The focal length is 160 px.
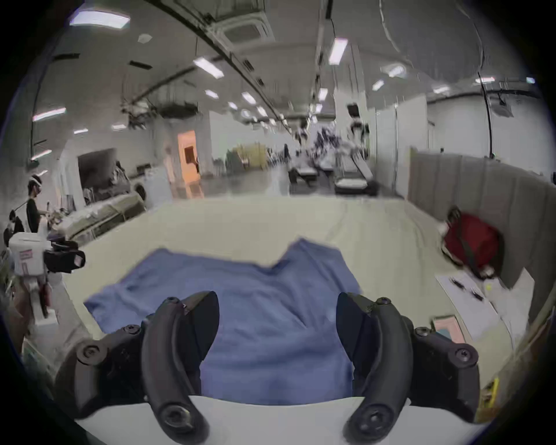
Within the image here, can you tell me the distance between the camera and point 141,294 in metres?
0.302

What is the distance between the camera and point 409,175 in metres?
0.864

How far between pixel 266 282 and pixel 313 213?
48.9 centimetres

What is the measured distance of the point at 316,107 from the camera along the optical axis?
6598mm

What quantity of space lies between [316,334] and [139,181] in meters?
3.220

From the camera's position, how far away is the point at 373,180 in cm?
221.8

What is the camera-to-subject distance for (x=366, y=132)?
1964 mm

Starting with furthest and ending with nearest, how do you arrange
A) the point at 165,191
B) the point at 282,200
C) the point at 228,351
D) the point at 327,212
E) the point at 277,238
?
the point at 165,191, the point at 282,200, the point at 327,212, the point at 277,238, the point at 228,351

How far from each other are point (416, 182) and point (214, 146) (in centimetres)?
741.9

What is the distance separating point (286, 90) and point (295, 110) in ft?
3.854

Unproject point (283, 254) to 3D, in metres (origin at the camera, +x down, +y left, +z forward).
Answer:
(0.092, -0.014, 0.467)

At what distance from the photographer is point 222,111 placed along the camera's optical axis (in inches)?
250.44

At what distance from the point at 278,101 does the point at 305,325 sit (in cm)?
904.9

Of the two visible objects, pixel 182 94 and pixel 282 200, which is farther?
pixel 182 94

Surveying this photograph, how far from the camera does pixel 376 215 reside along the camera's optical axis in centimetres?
71.5

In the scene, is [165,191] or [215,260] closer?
[215,260]

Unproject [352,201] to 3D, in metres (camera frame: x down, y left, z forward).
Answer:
(-0.129, -0.456, 0.937)

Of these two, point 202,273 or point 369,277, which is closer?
point 369,277

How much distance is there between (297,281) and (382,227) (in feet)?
1.539

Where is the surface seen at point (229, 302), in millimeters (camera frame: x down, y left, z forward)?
(169, 103, 315)

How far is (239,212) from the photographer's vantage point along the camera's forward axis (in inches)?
34.02

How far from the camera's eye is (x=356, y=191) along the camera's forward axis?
225.4 centimetres

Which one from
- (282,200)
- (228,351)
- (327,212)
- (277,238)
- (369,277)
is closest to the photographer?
(228,351)
